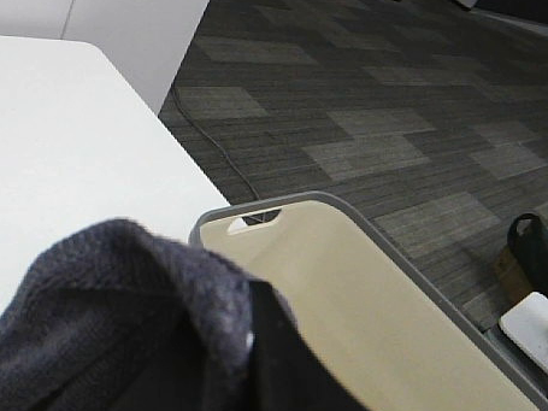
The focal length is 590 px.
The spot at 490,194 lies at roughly 3.67 meters from the camera.
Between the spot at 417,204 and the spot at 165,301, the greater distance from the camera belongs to the spot at 417,204.
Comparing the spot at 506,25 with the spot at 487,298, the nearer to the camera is the spot at 487,298.
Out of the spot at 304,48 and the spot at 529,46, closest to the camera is the spot at 304,48.
